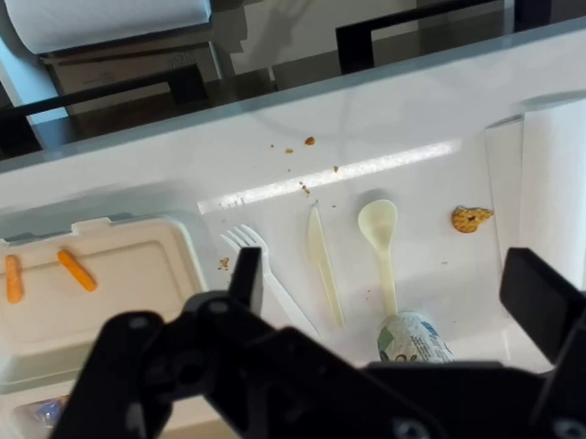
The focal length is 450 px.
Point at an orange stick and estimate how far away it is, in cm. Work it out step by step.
Position in the image: (66, 258)
Opposite edges: (59, 251), (95, 289)
Apparent size = √((95 − 59)² + (289 − 251)²) = 52 px
Real size ≈ 4.5 cm
Distance = focal length × real size / apparent size = 450 × 4.5 / 52 = 38.9 cm
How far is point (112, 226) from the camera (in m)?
0.359
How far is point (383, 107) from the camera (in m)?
0.362
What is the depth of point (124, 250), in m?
0.396
